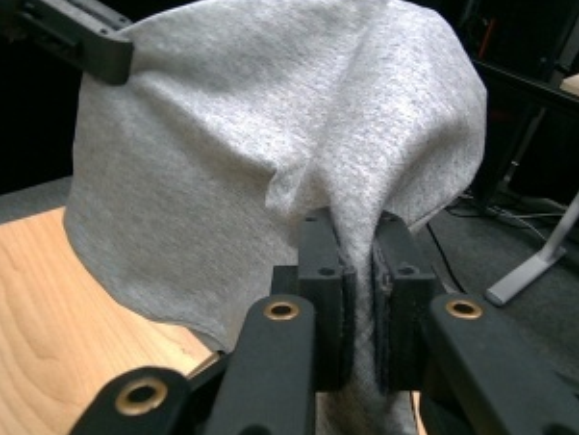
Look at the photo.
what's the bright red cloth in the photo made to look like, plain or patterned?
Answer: the cloth is grey, not red, and it's plain
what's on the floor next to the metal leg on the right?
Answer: some cables
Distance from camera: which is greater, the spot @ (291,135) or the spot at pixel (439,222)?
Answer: The spot at pixel (439,222).
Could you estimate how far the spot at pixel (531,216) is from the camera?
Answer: 1.740 m.
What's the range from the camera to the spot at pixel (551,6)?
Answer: 1.441 m.
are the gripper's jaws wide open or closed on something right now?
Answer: closed on some fabric
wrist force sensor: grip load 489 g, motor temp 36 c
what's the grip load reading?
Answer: 489 g
